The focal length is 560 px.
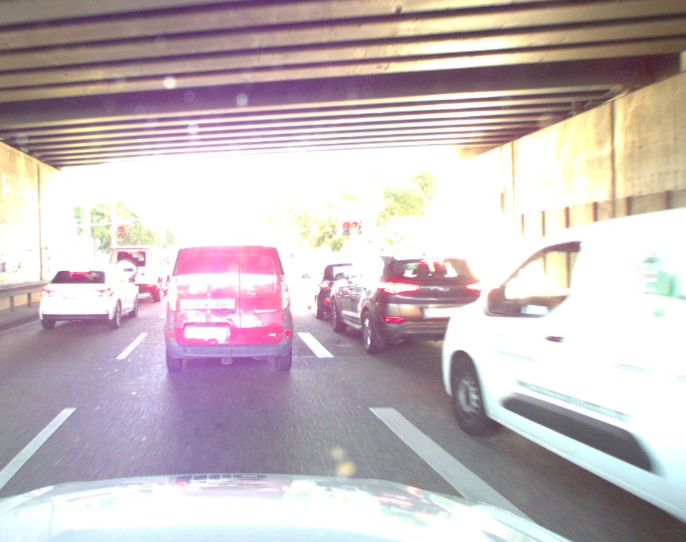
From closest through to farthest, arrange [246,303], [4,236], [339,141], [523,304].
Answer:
[523,304] < [246,303] < [4,236] < [339,141]

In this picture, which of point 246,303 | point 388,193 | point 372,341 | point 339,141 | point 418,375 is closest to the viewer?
point 246,303

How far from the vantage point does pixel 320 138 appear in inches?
743

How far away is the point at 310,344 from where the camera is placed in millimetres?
10168

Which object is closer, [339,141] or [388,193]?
[339,141]

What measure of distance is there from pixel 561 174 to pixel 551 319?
12697 mm

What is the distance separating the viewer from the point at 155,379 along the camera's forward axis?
695 centimetres

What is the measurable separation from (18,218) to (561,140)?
15122 millimetres

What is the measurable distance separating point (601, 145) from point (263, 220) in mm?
67252

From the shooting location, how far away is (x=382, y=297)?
8.88 m

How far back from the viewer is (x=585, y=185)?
589 inches

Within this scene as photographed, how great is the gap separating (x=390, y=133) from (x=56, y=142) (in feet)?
35.1

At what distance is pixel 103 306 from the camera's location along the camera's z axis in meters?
11.2

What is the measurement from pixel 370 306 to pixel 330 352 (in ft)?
3.52

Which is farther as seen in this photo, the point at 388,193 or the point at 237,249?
the point at 388,193

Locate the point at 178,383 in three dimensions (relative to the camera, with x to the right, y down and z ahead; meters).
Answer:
(-2.12, 1.42, 6.90)

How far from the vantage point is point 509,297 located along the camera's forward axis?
4742 mm

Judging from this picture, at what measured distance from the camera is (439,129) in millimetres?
18193

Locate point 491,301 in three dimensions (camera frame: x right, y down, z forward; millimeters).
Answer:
(1059, 228, 4662)

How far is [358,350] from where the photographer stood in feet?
31.9

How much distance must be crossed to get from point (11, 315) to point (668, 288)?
43.8 feet

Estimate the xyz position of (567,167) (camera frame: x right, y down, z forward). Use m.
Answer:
(5.30, -2.57, 15.60)

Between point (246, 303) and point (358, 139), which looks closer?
point (246, 303)
